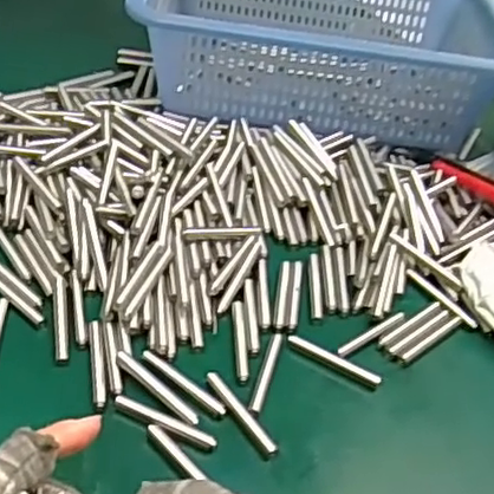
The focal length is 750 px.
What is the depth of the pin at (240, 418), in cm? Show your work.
Endpoints: (207, 372), (274, 455)
Real size ≈ 5.7 cm
Size in pixels = √((274 − 207)² + (455 − 372)²) = 107 px
Distance from the camera = focal length × real size ÷ size in pixels = 750 × 5.7 ÷ 107 = 40.0 cm
